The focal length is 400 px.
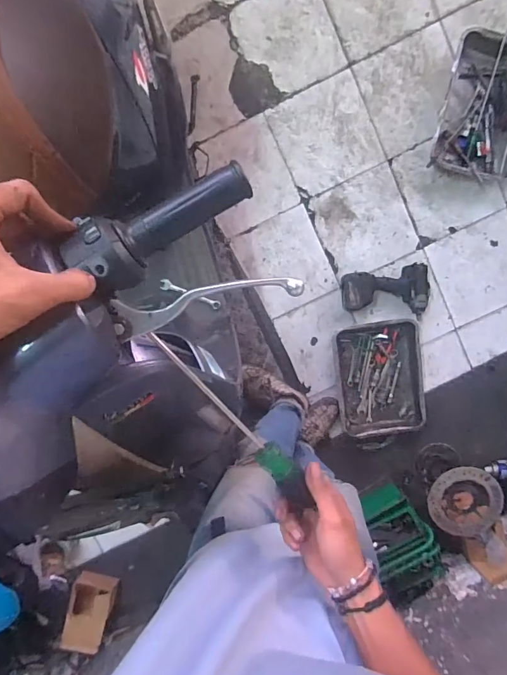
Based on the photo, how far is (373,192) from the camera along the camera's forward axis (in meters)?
1.32

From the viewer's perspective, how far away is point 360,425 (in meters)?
1.39

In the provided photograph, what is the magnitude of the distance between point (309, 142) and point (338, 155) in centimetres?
10.0

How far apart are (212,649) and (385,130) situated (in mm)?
1419

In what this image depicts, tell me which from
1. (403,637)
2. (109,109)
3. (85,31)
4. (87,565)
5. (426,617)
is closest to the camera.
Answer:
(403,637)

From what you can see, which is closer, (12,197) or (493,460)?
(12,197)

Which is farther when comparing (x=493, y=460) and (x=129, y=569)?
(x=129, y=569)

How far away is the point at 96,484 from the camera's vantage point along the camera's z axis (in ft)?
1.90

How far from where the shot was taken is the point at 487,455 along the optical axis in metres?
1.36

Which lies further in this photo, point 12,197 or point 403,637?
point 403,637

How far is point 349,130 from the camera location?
1315mm

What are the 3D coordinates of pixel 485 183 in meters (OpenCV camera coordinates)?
(0.758, -0.490, 1.286)

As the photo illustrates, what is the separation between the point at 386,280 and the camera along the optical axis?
4.236 feet

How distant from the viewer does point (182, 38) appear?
1.34 m

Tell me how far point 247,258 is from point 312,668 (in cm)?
118.9

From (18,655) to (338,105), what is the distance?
7.327 ft

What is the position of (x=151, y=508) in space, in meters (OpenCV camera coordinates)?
(-0.146, 0.255, 0.584)

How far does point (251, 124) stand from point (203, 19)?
32.9cm

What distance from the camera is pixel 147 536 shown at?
1.50 meters

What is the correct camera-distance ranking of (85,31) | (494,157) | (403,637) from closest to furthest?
(403,637), (85,31), (494,157)

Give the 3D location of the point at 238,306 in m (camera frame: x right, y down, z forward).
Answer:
(-0.041, -0.096, 1.358)

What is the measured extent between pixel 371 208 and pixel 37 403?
1.22 meters

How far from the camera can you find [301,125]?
1.32 metres
